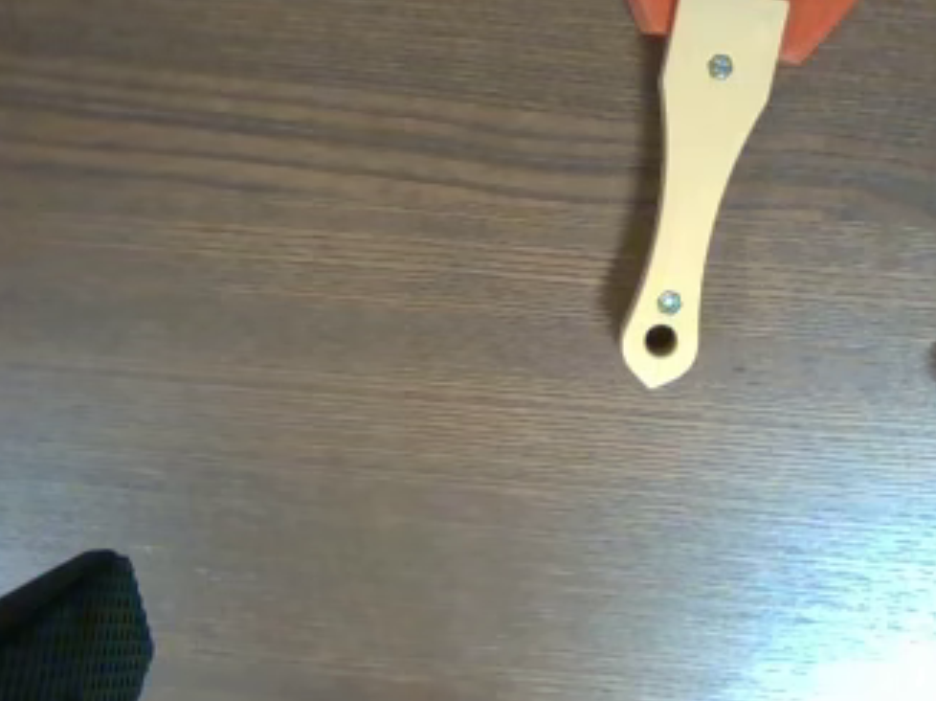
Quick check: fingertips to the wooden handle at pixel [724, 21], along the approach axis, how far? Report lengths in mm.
roughly 222 mm
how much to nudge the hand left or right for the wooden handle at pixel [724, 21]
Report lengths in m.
right by 0.043 m
